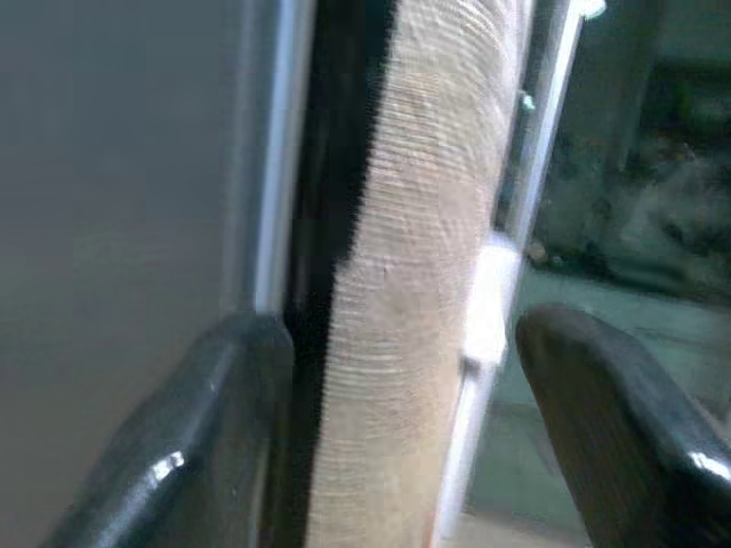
* **Euclidean distance the spot at [170, 399] to the spot at [403, 395] (cm):** 5.5
* **measured depth of the spot at [657, 395] (cm):** 6.0
* **the spot at [403, 395] z distance from camera (cm):** 10.3
